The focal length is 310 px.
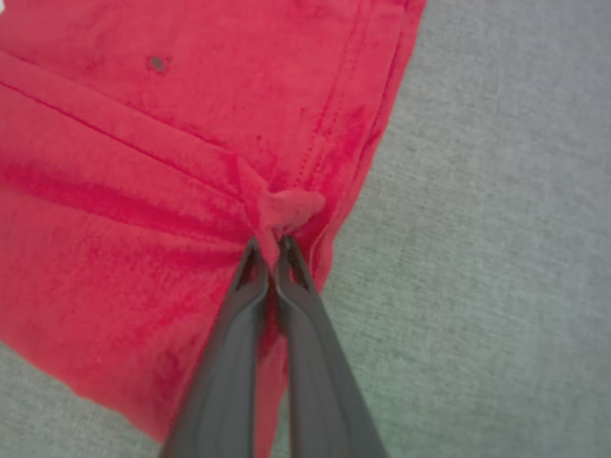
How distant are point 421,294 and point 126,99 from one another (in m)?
0.120

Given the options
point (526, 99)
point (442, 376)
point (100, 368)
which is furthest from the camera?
point (526, 99)

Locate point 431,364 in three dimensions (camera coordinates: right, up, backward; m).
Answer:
(0.041, -0.045, -0.108)

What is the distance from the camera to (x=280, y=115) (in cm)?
10.9

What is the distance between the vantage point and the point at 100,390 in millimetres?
87

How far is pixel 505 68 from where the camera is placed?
135 millimetres

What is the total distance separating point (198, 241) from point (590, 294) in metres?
0.144

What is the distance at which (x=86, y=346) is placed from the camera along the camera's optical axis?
0.288 feet

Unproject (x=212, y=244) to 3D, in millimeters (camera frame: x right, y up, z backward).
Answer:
(-30, -5, -98)

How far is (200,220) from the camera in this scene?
0.097 meters

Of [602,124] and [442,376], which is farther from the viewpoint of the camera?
[602,124]

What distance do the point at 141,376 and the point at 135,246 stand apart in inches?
1.57

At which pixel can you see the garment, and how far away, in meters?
[52, 191], 0.091 meters

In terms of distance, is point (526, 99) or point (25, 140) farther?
point (526, 99)

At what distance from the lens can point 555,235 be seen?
125mm

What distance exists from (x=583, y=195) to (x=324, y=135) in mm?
106

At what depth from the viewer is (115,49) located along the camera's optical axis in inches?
3.94

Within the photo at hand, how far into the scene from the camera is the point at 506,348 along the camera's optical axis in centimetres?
11.4
